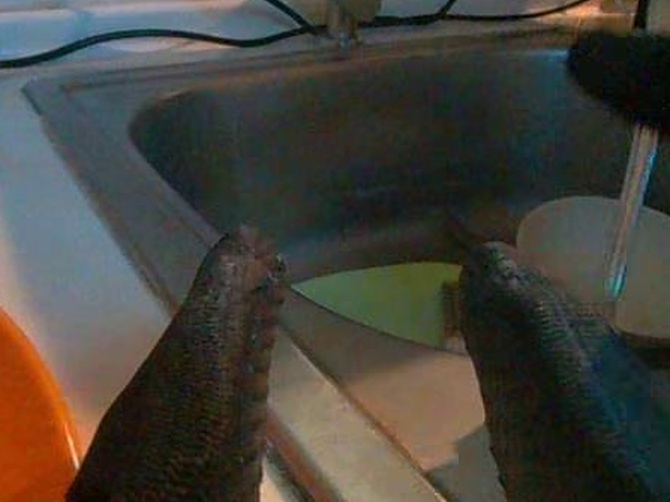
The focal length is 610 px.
1. How far away from the viewer does the spot at column 589, row 325 sit?
The depth is 7.3 cm.
2. Estimate depth: the spot at column 195, row 403.
It's roughly 6.5 cm from the lens.
3. Taking depth into account, what's the distance between the spot at column 195, row 403 and the spot at column 496, row 399?
Close to 4.0 cm.
4. Check whether the distance from the camera to the spot at column 465, row 230 is below 80 cm.
yes
5. Of the spot at column 340, row 233 and the spot at column 496, row 399, which has the smaller depth?
The spot at column 496, row 399, it seems.
6. Estimate depth: the spot at column 370, row 9.
Somewhere near 48.0 cm.
7. I want to know how far the spot at column 465, row 230 is from the spot at column 589, row 325.
That's roughly 51.1 cm.
